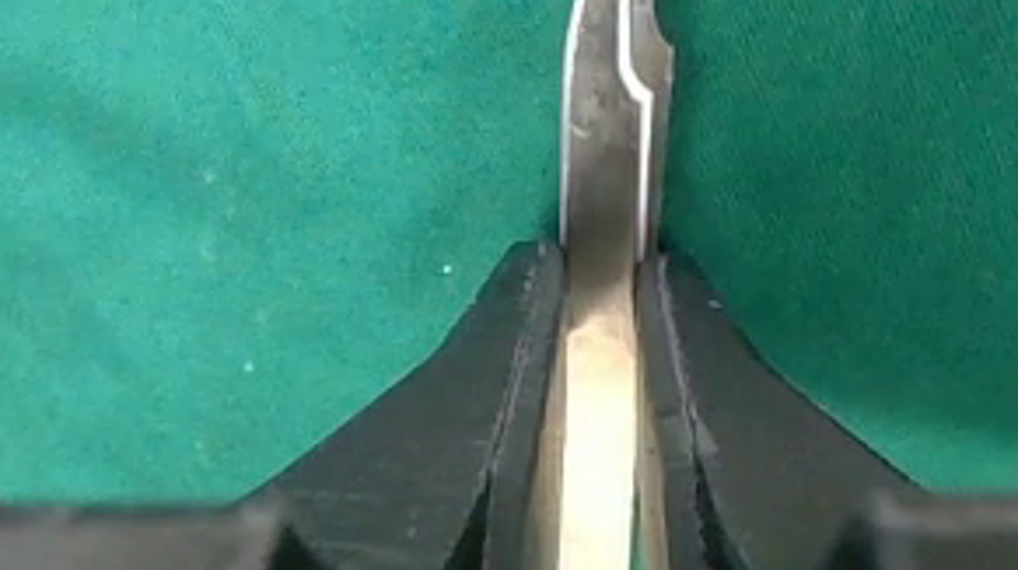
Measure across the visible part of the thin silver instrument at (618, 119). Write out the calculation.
Physical size: about 1.0 cm
Opposite edges: (564, 121), (665, 118)
Size in pixels = sqrt((665 - 564)^2 + (121 - 118)^2) = 101 px
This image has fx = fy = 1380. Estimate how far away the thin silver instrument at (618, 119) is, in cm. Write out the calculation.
Depth = focal length * physical size / size in pixels = 1380 * 1.0 / 101 = 13.7 cm
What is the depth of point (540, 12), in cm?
13.6
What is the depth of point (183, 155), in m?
0.155
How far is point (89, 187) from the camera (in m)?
0.161
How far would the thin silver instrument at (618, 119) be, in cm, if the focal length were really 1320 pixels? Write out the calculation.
Depth = focal length * physical size / size in pixels = 1320 * 1.0 / 101 = 13.1 cm
